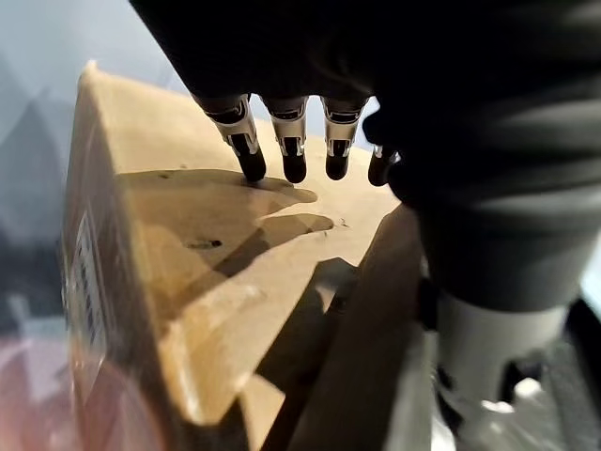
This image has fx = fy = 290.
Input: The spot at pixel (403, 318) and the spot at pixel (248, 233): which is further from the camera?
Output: spot at pixel (248, 233)
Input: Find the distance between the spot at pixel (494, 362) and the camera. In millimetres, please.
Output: 69
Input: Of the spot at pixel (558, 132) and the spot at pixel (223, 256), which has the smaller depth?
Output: spot at pixel (558, 132)
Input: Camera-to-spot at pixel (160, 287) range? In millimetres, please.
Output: 90
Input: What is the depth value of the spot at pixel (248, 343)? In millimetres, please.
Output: 90
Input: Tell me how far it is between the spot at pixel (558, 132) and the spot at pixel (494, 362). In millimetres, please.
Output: 51
